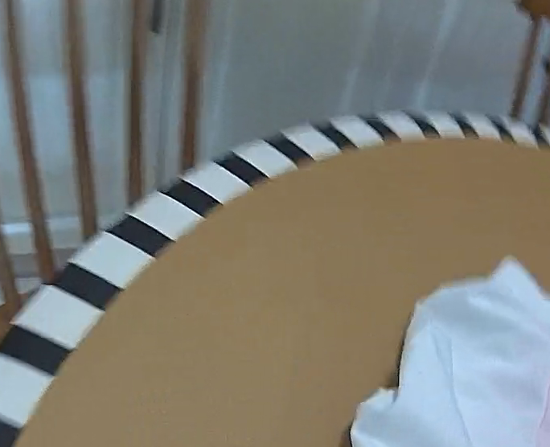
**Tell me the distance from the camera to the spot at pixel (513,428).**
approx. 27.6 centimetres

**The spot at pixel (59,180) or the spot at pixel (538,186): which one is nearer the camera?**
the spot at pixel (538,186)

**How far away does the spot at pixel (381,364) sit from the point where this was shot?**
approx. 30.0 centimetres

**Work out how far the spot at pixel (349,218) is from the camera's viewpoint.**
approx. 39.1 centimetres

